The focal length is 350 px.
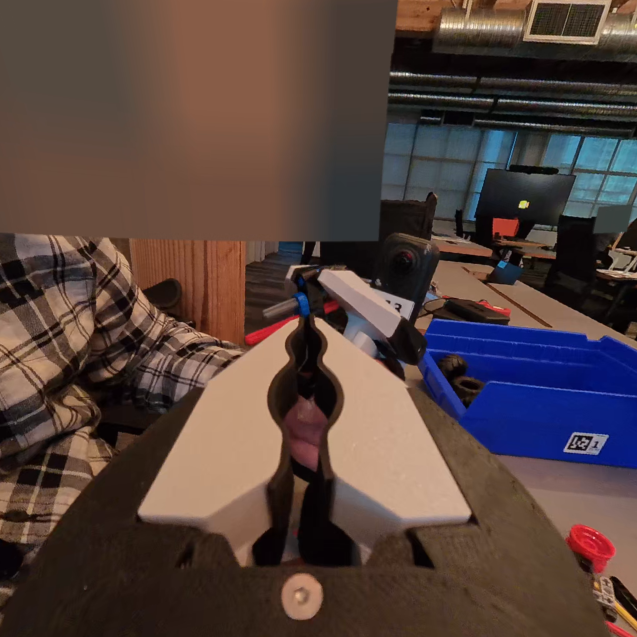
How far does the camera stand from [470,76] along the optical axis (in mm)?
5363

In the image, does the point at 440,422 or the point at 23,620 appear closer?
the point at 23,620

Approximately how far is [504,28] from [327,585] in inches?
203.90

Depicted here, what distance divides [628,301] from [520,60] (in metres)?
4.331

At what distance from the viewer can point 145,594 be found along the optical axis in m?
0.044

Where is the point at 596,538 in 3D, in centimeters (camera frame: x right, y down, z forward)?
(24.0, 19.1, 29.3)

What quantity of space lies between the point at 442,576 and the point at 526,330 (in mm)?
609

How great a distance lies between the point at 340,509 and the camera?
0.226ft

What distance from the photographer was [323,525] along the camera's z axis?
0.260 metres

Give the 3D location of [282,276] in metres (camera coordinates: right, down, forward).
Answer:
(-0.462, -0.509, 4.525)

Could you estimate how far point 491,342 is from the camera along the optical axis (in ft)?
1.879

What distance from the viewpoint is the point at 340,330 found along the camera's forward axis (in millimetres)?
203

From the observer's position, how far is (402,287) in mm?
289

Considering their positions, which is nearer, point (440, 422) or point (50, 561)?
point (50, 561)

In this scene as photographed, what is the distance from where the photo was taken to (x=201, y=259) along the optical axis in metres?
0.649

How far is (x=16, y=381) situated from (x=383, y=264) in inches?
11.05

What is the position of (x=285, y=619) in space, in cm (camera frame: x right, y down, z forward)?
(-0.4, 4.0, 4.3)

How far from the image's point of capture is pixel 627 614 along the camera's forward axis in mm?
243

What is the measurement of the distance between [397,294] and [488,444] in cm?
24.8

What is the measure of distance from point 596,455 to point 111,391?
1.850 ft
